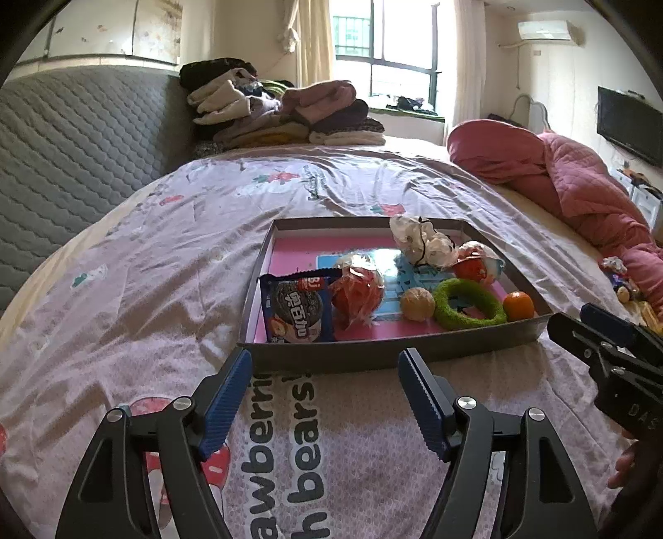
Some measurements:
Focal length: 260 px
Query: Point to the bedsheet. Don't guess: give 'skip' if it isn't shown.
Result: (145, 270)
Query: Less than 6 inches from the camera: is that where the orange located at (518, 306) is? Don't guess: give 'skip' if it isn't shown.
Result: nope
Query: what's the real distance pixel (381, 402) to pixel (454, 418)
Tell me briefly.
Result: The real-world distance between pixel (381, 402) and pixel (454, 418) is approximately 4.4 inches.
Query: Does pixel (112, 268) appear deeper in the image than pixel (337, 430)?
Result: yep
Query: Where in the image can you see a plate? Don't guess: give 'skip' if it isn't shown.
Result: skip
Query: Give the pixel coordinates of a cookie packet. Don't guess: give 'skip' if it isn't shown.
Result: (296, 309)
